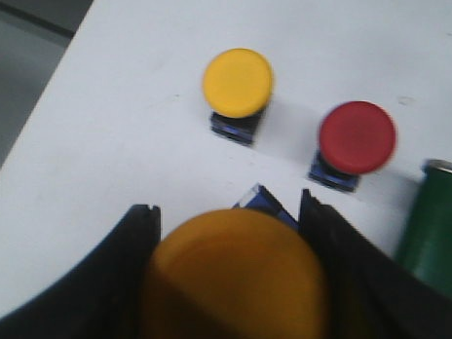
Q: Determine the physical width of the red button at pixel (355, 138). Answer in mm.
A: Around 37 mm
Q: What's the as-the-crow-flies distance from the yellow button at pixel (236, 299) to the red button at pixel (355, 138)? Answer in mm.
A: Around 157 mm
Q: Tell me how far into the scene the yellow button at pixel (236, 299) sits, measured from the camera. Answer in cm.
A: Around 9.4 cm
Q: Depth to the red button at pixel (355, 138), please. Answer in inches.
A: Around 9.3 in
